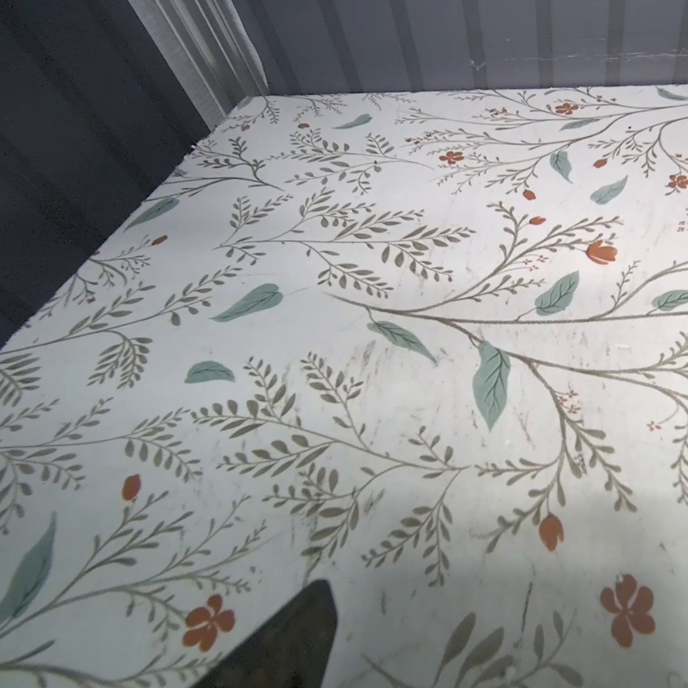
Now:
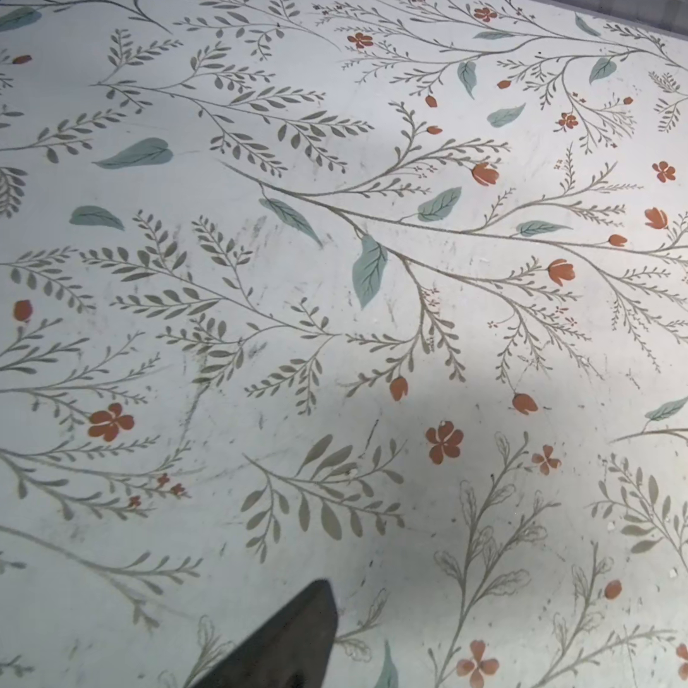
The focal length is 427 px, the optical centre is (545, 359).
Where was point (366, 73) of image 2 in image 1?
[460, 184]
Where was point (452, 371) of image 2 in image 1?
[616, 498]
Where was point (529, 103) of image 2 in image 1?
[631, 174]
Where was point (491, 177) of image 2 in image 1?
[609, 254]
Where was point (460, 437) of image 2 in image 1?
[649, 599]
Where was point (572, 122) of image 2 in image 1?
[684, 181]
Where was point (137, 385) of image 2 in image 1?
[240, 567]
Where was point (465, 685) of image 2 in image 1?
out of view
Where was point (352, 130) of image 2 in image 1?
[454, 238]
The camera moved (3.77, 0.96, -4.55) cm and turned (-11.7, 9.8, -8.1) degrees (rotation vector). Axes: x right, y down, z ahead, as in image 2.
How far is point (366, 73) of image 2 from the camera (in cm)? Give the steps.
In image 1: (460, 184)
Lens distortion: small, but non-square pixels can throw off triangulation
Estimated depth ≈ 26.6 cm
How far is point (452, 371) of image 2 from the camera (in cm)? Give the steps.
In image 1: (616, 498)
Lens distortion: small, but non-square pixels can throw off triangulation
Estimated depth ≈ 19.9 cm
